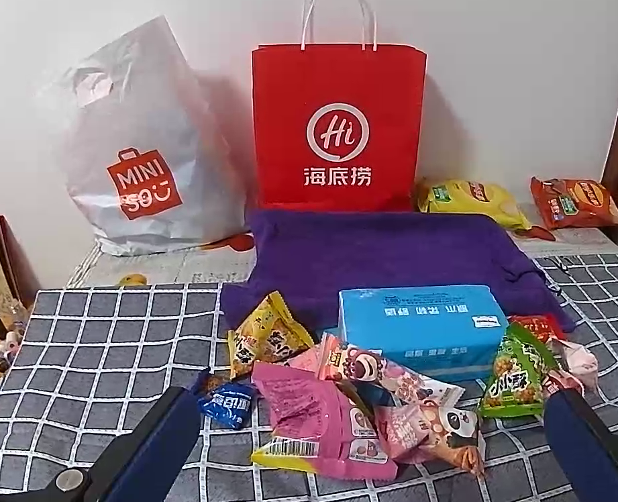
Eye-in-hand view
Which object lies further away from the lens, point (460, 404) or the red bag at (339, 129)? -> red bag at (339, 129)
Which object lies further away from the lens, the blue box at (421, 327) or the purple cloth tray at (381, 250)? -> purple cloth tray
Which object lies further away from the lens, point (374, 432) or point (587, 208)? -> point (587, 208)
From the camera, how far is point (290, 205) (centimeters)? Just the number. -> 60.6
So how far away from us is point (308, 201) in this picture (centimeters)? Just the number. -> 60.3
